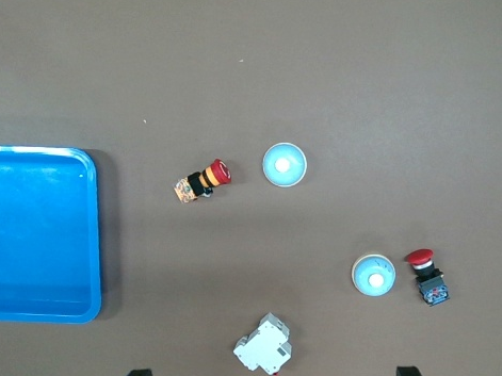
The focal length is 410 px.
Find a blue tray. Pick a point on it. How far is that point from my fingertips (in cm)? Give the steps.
Where the fingertips would meet: at (274, 375), depth ≈ 16.4 cm
Blue tray: at (28, 199), depth ≈ 62.5 cm
Forward = object depth − fingertip depth = 62.5 − 16.4 = 46.1 cm
Right of the fingertips ≈ -40.8 cm
Down from the fingertips ≈ -9.9 cm
Straight-line distance = √(forward² + right² + down²) = √(46.1² + (-40.8)² + (-9.9)²) = 62.4 cm
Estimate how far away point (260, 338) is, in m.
0.609
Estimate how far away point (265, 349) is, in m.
0.612
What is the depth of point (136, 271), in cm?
63.7
